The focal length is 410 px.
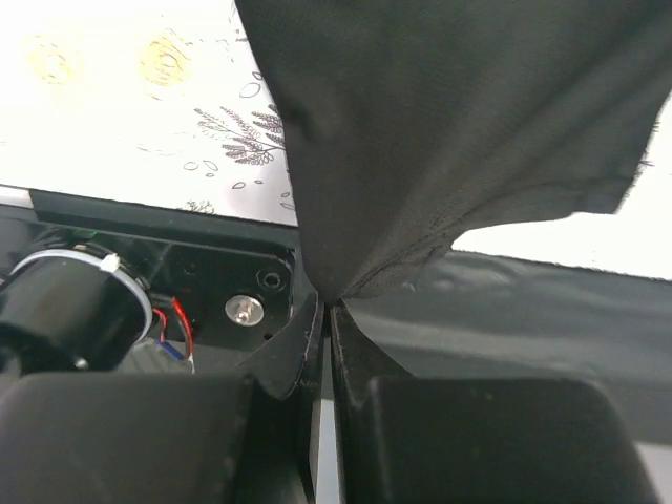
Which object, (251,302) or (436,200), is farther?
(251,302)

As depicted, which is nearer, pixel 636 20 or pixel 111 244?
pixel 636 20

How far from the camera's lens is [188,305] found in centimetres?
21.7

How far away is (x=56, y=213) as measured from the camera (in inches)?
7.68

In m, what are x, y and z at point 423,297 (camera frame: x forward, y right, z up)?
(0.204, 0.048, -0.021)

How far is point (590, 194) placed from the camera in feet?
0.545

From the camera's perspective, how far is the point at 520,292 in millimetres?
198

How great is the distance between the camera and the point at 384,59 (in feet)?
0.481

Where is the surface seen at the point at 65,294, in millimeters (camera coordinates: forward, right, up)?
(170, -109, -16)

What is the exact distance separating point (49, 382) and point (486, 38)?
0.506 ft

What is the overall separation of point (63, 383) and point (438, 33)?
5.87 inches

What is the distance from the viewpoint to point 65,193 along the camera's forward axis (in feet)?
0.615

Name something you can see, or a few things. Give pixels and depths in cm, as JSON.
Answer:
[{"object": "black t-shirt", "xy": [440, 126], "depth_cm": 15.4}]

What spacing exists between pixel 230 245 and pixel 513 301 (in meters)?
0.141

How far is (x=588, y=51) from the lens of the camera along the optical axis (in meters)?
0.138

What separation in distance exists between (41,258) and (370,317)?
16.1 centimetres

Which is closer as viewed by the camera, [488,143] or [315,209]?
[488,143]

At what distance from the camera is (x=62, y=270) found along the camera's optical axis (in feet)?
0.588
